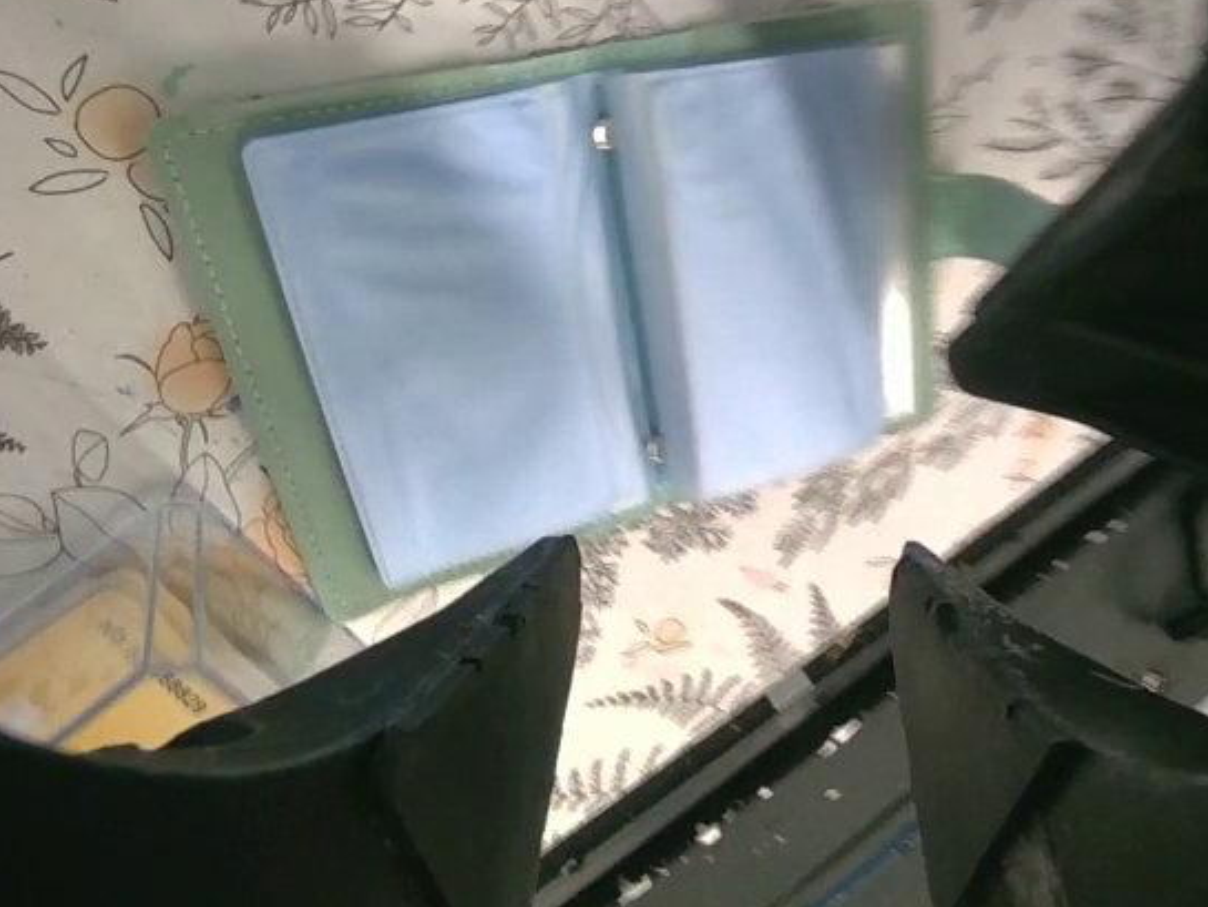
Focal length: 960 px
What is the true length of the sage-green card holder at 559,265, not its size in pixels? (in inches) about 6.2 inches
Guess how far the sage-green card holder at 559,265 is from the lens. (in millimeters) about 201 millimeters
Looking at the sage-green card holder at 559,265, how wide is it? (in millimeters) about 98 millimeters
